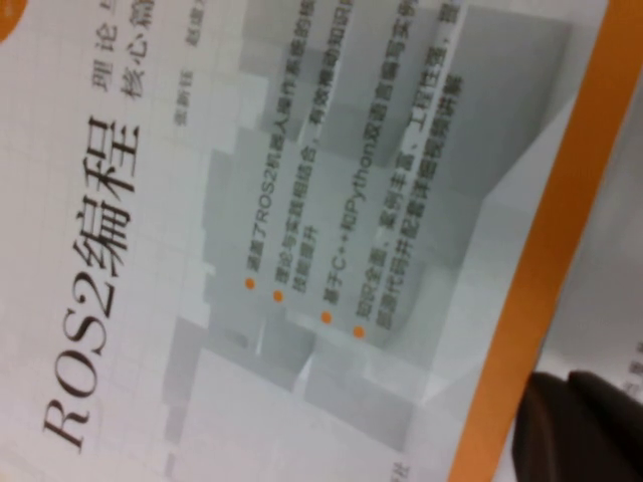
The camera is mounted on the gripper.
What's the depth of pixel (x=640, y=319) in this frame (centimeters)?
Approx. 13.7 cm
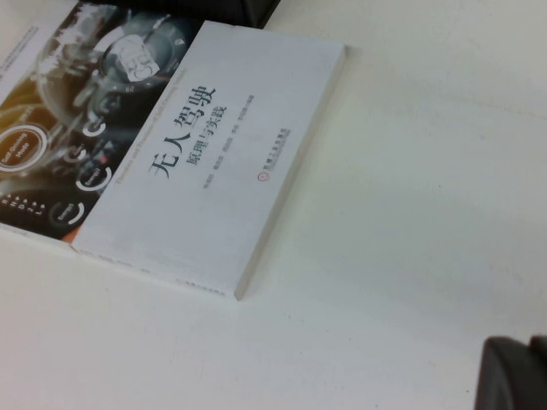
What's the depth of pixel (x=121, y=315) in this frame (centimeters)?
Approx. 33.3 cm
